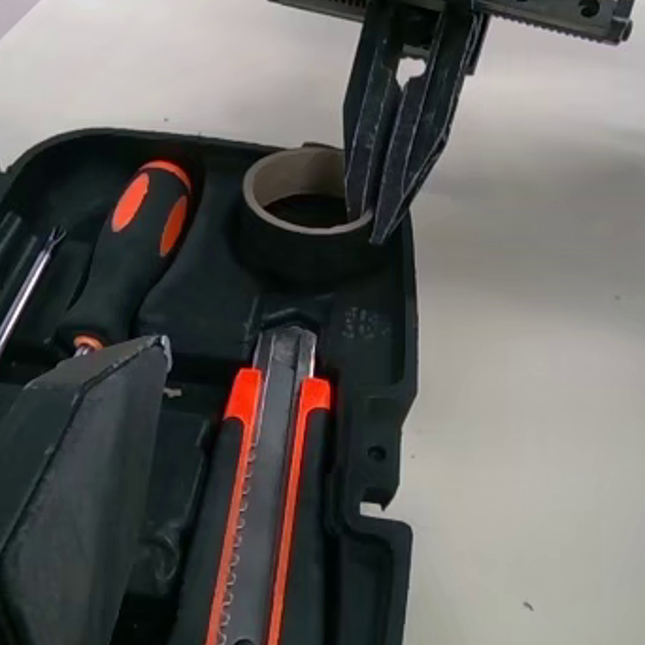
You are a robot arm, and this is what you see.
- the orange-and-black utility knife at column 268, row 530 depth value (centimeters): 19
- grip width for the black-and-orange-handled screwdriver at column 125, row 238 (centimeters): 2
- lens-to-black-and-orange-handled screwdriver at column 125, row 238 distance (centimeters): 24
